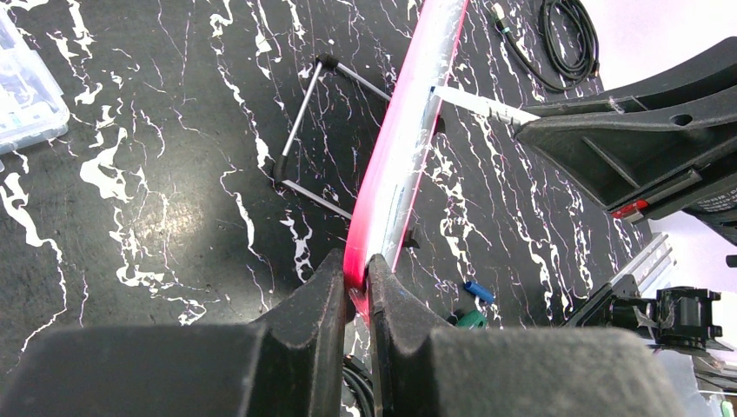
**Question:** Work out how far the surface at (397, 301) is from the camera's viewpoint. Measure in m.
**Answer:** 0.090

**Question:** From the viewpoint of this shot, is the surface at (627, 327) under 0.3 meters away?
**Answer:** No.

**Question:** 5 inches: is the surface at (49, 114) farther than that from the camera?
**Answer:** Yes.

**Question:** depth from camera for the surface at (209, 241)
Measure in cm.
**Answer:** 31.1

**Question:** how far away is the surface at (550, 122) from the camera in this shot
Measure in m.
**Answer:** 0.217

